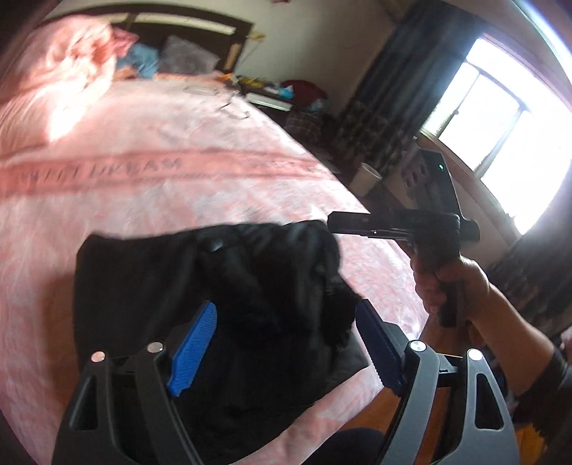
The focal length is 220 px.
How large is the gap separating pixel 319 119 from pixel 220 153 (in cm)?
200.4

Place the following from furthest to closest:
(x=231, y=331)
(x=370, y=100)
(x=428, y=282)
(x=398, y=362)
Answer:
(x=370, y=100) > (x=231, y=331) > (x=428, y=282) > (x=398, y=362)

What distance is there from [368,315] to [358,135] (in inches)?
104.77

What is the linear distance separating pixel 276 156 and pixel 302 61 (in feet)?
6.097

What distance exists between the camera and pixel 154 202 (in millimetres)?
330

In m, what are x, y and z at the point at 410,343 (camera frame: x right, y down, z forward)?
(0.048, 0.039, 0.069)

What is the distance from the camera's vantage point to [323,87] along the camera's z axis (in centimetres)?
205.5

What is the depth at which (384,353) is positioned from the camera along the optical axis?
7.7cm

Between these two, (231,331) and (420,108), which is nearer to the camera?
(231,331)

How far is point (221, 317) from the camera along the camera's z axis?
24.6cm

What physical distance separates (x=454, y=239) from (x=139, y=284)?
0.356 metres

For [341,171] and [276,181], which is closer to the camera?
[276,181]

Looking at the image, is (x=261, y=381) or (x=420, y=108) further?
(x=420, y=108)

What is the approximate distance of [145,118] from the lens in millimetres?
503

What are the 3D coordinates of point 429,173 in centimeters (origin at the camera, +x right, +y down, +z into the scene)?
(16.9, -8.1, 20.8)

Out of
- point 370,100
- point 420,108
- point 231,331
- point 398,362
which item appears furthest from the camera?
point 370,100

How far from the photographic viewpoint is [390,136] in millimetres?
1980

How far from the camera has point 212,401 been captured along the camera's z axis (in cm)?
17.8

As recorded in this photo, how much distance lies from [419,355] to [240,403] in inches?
8.14

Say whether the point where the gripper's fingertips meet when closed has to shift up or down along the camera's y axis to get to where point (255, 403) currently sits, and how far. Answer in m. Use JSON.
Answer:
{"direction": "down", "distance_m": 0.141}

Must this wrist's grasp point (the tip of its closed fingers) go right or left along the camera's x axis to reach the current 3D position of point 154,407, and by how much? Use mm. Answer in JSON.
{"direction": "left", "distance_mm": 37}

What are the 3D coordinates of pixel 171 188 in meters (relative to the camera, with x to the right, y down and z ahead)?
(-0.217, -0.104, 0.370)

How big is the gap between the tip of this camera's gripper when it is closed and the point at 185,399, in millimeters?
165

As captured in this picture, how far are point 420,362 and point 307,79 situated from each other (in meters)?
2.555

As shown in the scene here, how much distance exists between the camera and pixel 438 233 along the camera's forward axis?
0.186 m

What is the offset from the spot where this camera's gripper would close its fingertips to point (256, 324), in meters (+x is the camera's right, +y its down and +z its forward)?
(-0.034, 0.062, 0.116)

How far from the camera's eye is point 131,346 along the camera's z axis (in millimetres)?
172
